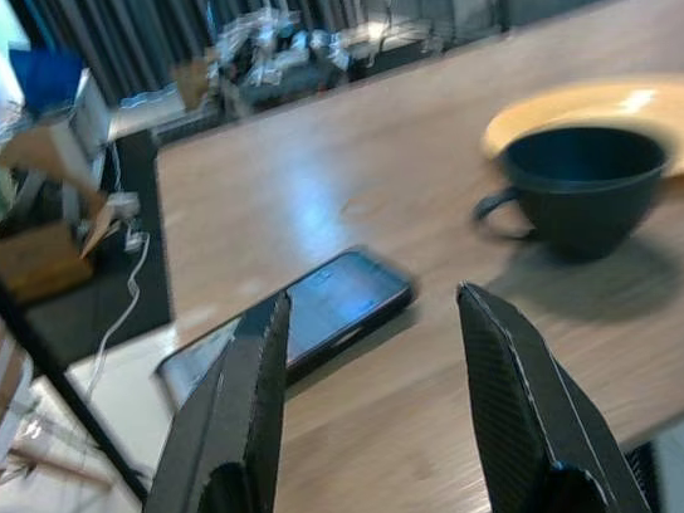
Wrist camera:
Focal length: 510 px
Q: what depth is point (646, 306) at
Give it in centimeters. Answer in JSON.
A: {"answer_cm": 29.0}
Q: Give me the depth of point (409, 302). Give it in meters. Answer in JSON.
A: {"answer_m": 0.321}
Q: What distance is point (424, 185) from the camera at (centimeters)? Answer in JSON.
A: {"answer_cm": 47.0}
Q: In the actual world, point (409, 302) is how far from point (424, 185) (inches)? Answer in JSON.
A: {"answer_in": 7.1}
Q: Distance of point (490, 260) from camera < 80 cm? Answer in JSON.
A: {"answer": true}
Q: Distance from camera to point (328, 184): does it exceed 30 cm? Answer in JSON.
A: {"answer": true}
